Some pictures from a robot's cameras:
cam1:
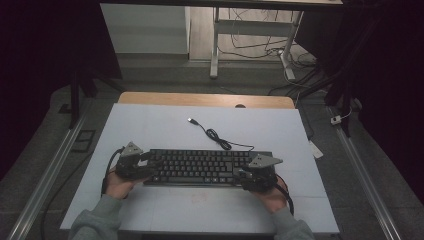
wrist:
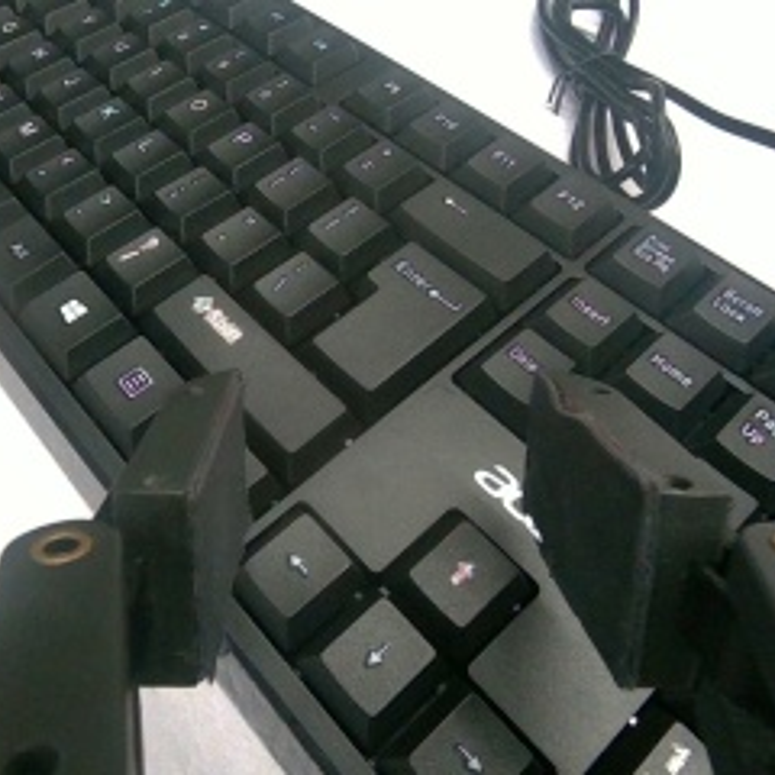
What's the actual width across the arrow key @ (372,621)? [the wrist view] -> I'd say 0.6in.
